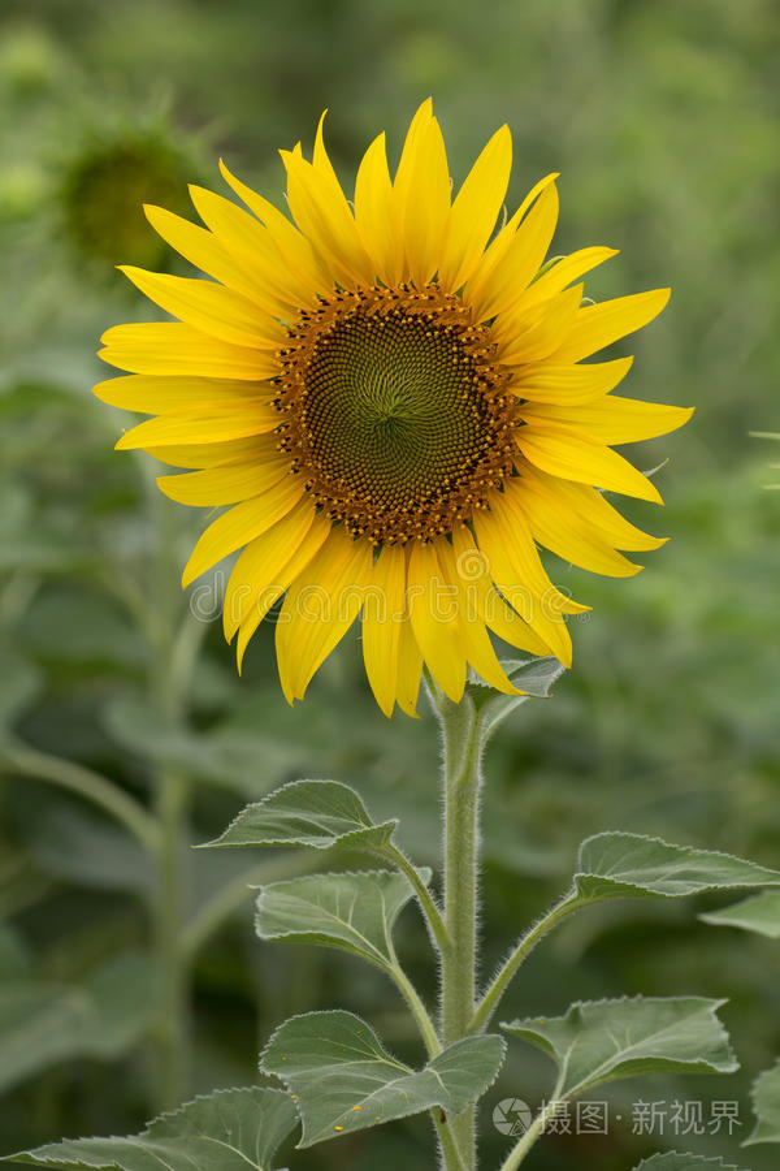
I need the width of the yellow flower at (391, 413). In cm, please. roughly 15.8 centimetres
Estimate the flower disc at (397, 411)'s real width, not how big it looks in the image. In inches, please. roughly 2.7 inches
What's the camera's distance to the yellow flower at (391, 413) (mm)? roughly 525 millimetres
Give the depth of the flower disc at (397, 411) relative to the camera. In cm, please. roughly 52.5 centimetres
